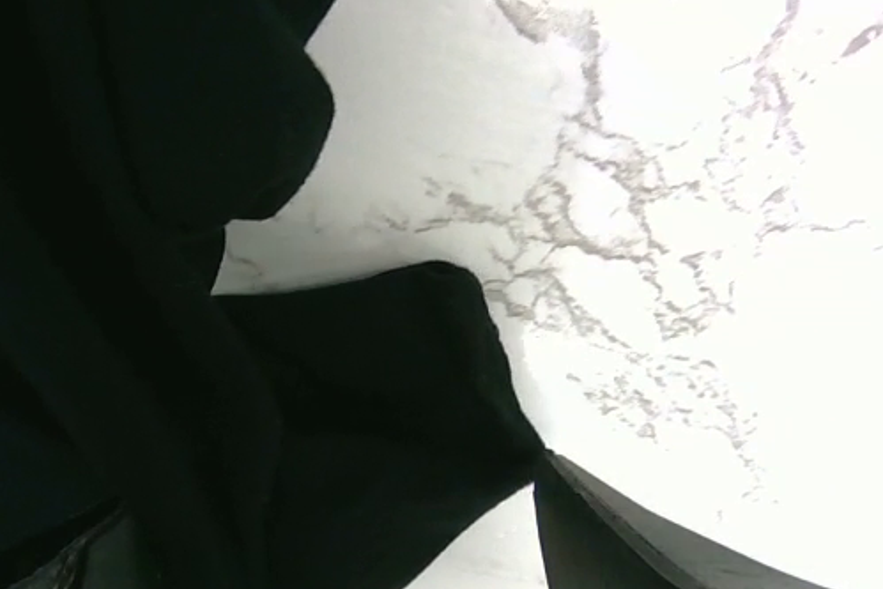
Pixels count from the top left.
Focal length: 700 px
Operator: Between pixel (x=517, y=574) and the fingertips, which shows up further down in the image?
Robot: In the image, pixel (x=517, y=574) appears further down.
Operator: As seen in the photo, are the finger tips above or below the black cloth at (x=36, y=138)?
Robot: The finger tips appear below the black cloth at (x=36, y=138) in the photo.
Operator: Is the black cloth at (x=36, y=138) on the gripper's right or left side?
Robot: That's left.
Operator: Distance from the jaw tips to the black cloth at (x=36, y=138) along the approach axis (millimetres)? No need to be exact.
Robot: Around 29 mm forward.
